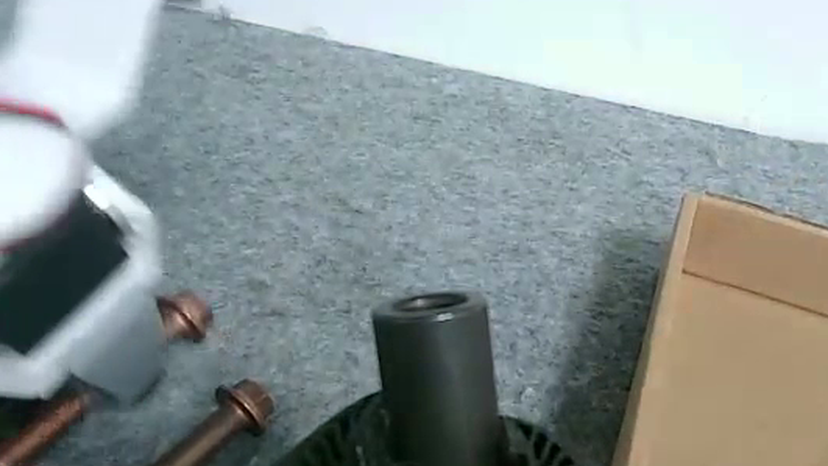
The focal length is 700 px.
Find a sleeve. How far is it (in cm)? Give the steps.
Pixel: (432, 353)
Edges: (389, 417), (496, 403)
Size in pixels = √((496 - 389)² + (417 - 403)²) = 108 px
Real size ≈ 1.7 cm
Distance from the camera = focal length × real size / size in pixels = 700 × 1.7 / 108 = 11.0 cm
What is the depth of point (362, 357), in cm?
25.8
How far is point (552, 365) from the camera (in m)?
0.27
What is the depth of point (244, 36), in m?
0.44
